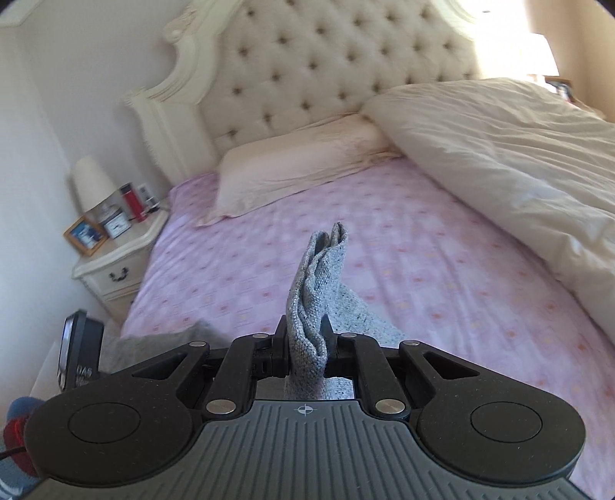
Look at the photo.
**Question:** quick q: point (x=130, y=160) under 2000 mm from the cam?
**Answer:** Yep

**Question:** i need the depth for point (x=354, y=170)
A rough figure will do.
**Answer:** 782 mm

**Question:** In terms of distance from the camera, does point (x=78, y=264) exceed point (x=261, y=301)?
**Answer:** Yep

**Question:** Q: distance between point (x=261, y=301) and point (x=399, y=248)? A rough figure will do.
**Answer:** 245 mm

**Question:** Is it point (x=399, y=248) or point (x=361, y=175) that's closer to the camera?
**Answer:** Point (x=399, y=248)

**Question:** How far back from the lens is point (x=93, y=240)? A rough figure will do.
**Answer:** 1033 mm

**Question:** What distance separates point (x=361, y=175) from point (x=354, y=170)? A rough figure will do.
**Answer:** 41 mm

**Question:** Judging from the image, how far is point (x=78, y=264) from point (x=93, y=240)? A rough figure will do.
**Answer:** 132 mm

